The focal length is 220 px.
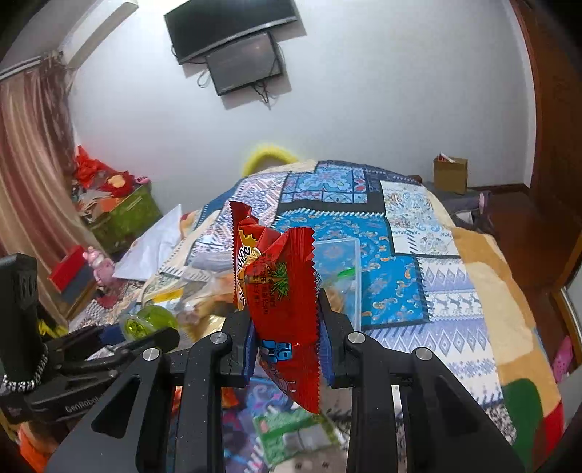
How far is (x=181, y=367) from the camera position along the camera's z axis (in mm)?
64

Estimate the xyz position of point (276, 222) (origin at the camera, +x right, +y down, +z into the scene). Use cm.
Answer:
(-1.5, -3.7, 45.0)

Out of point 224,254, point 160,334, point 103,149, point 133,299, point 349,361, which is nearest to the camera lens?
point 349,361

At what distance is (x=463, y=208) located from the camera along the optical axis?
0.91 metres

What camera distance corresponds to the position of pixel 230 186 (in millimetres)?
1473

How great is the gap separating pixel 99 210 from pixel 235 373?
1.61m

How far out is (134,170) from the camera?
1442mm

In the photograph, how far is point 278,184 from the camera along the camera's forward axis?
0.53 meters

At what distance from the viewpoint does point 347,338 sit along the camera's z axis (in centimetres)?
7.6

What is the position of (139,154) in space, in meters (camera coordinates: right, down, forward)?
(-1.099, -0.658, 1.355)

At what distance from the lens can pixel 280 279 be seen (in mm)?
88

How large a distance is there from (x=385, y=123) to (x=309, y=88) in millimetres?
477

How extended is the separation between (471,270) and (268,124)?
124.8 cm

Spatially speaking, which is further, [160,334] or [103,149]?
[103,149]

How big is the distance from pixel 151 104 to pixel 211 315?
156.4 centimetres

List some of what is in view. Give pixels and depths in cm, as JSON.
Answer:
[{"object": "red snack bag", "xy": [280, 291], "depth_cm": 8.8}]

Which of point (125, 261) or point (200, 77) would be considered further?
point (200, 77)

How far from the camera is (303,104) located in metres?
1.09
